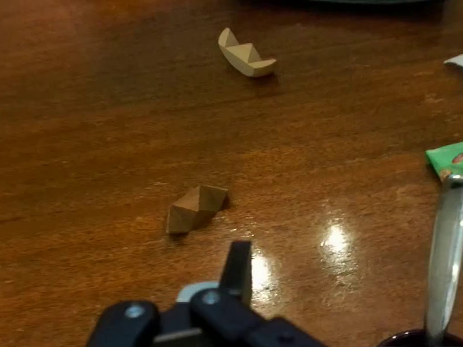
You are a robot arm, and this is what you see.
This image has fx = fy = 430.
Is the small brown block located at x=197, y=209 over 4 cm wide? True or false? false
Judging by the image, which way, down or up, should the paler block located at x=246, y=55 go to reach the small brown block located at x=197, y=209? down
